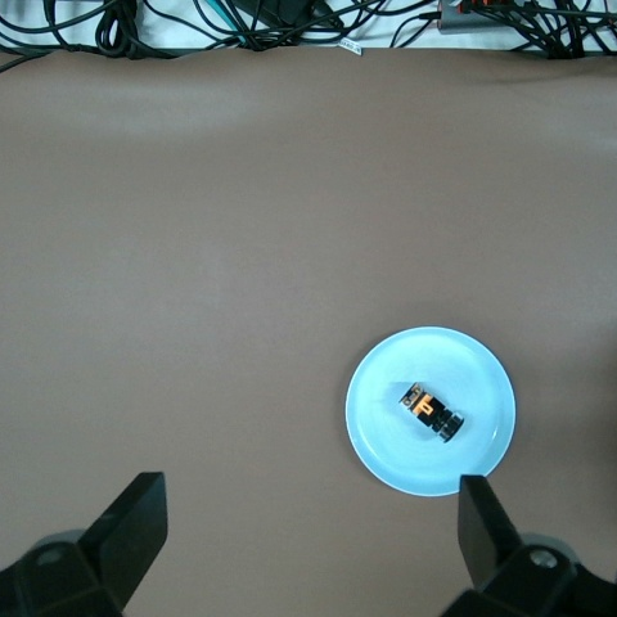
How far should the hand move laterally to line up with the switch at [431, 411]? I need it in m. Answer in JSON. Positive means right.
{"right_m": 0.102}
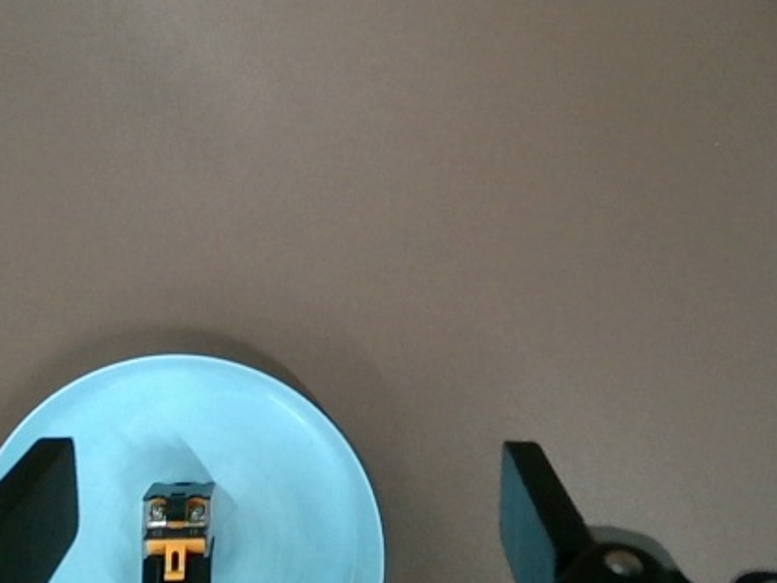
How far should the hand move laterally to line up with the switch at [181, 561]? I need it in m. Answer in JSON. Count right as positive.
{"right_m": -0.053}
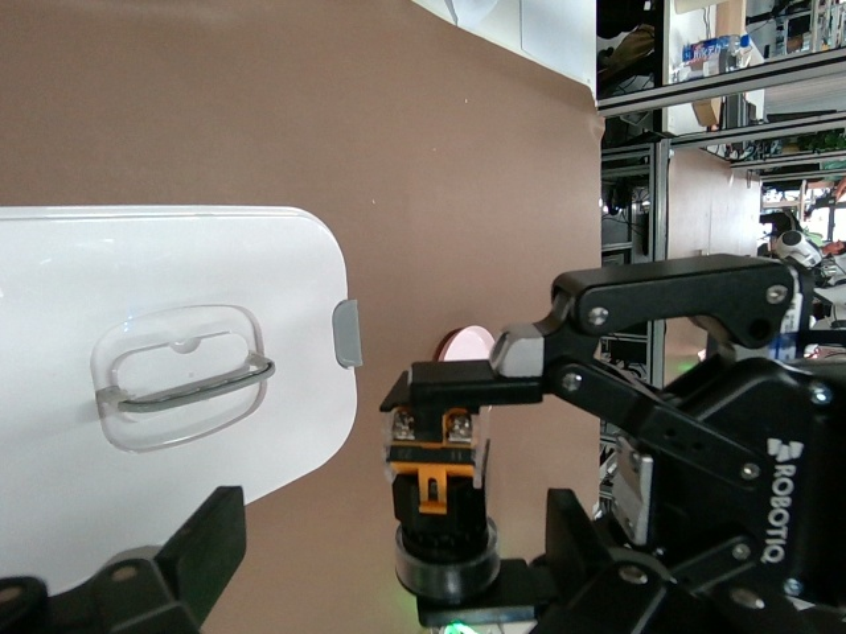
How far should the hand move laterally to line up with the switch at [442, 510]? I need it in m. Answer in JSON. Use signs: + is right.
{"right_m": 0.015}
